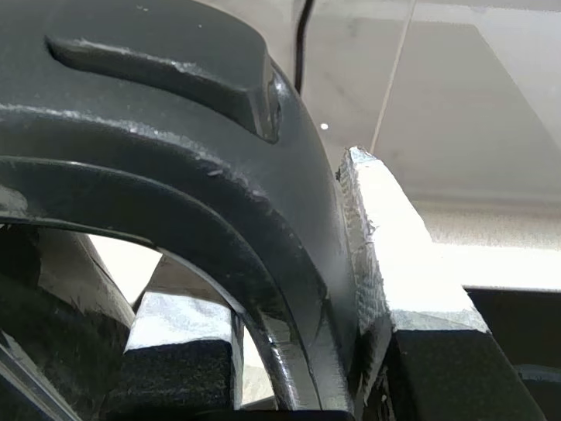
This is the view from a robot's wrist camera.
**Question:** Camera distance of the point at (321, 10)? [cm] Roughly is fine. Leave out the unit.
**Answer:** 38

**Question:** I want to know how far the point at (518, 62) is from the camera. [cm] Roughly is fine. Leave out the unit.
**Answer:** 42

**Question:** Checking: how far is the point at (410, 53) from my camera right now? [cm] Roughly is fine. Leave out the unit.
**Answer:** 41

**Question:** I need to know which is nearer the camera, the point at (493, 39) or the point at (464, 194).
**Answer:** point at (493, 39)

**Question:** how far is it the point at (321, 10) to the point at (410, 53)
[cm] Roughly is fine. Leave out the unit.
**Answer:** 8

